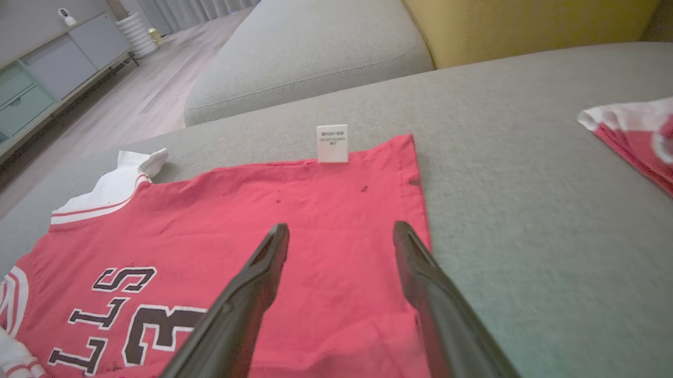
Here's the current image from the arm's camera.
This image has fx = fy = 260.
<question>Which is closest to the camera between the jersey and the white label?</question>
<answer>It looks like the jersey is nearer.</answer>
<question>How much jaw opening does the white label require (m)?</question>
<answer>0.027 m, roughly.</answer>
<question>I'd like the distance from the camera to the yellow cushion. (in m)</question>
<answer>Estimated at 0.369 m.</answer>
